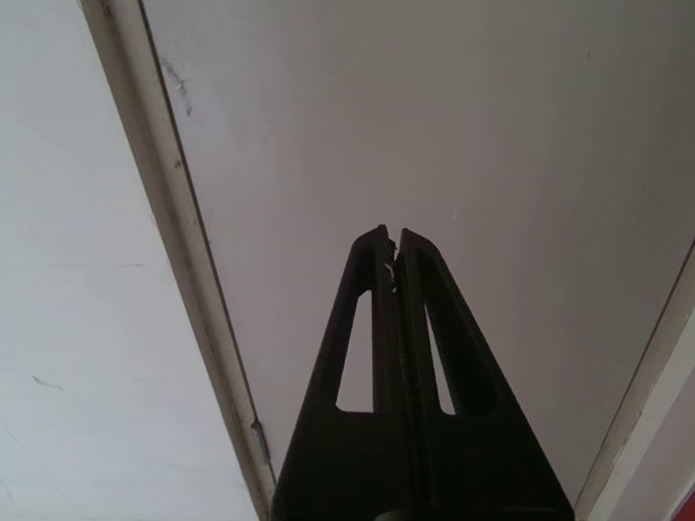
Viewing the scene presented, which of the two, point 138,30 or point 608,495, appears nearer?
point 138,30

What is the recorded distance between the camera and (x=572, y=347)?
658 mm

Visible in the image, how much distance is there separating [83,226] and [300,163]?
222 mm

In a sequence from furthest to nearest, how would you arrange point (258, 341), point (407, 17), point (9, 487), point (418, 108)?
1. point (9, 487)
2. point (258, 341)
3. point (418, 108)
4. point (407, 17)

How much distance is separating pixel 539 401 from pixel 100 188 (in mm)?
589

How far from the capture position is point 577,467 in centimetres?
83.3

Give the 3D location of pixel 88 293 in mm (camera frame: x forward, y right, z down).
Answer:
(593, -280, 36)

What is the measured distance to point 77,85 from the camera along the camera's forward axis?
442 mm

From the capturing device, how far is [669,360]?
0.657m

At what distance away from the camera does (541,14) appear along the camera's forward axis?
42.2 centimetres

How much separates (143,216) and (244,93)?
0.155 meters

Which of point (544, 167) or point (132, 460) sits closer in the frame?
point (544, 167)

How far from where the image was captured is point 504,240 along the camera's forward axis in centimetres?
56.1

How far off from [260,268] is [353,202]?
13.2cm

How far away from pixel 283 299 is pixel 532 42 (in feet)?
1.182

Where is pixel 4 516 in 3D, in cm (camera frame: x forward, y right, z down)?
(98.4, -62.3, 46.5)

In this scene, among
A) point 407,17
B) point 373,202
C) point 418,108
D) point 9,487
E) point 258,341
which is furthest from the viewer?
point 9,487

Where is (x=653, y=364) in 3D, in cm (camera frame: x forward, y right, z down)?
(66.9, 37.3, 12.6)

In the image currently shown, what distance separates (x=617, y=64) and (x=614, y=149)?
7.8cm

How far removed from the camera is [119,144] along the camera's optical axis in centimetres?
47.4

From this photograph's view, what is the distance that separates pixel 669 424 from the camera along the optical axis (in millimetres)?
688

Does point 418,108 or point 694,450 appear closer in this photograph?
point 418,108

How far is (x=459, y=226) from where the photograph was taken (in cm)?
55.2
